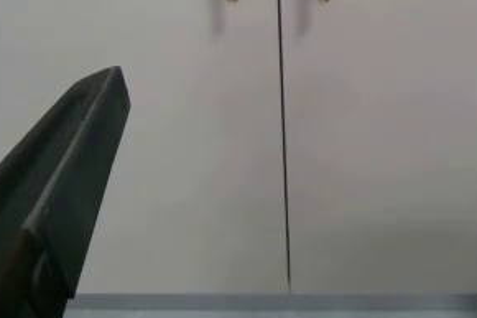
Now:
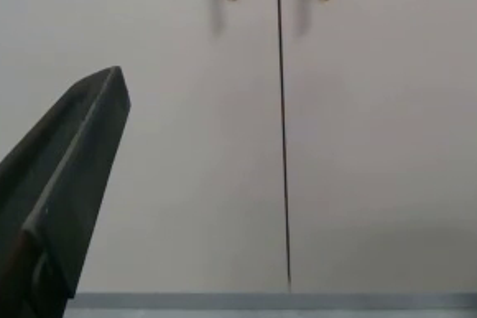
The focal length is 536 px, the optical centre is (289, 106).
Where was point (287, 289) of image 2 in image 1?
[286, 290]
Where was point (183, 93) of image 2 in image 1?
[183, 94]
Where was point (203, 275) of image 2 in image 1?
[202, 276]
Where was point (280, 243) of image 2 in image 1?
[280, 243]
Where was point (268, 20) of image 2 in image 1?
[268, 21]
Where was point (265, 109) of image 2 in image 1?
[265, 110]
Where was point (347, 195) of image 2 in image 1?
[347, 196]
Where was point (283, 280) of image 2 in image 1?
[283, 281]
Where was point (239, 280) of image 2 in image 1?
[239, 281]
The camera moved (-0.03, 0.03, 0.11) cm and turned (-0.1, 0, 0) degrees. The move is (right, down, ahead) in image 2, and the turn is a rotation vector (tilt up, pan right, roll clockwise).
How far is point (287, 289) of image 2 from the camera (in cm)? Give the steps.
In image 1: (286, 290)
Lens distortion: small
With the camera's turn undone = (286, 290) rotated by (0.1, 0, 0) degrees = (286, 289)
Disparity in x = 286 − 287 = -1 px, too small to triangulate
Depth ≈ 76.6 cm
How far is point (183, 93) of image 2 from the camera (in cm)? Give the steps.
In image 1: (183, 94)
Lens distortion: small
With the camera's turn undone = (183, 94) rotated by (0.1, 0, 0) degrees = (183, 93)
Disparity in x = 183 − 183 = 0 px, too small to triangulate
Depth ≈ 56.7 cm
